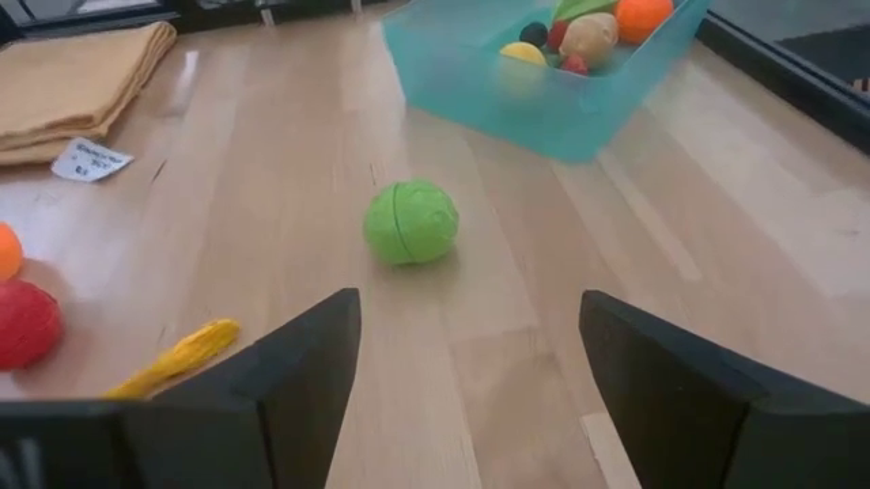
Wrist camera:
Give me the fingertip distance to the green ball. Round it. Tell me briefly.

Estimated at 0.13m.

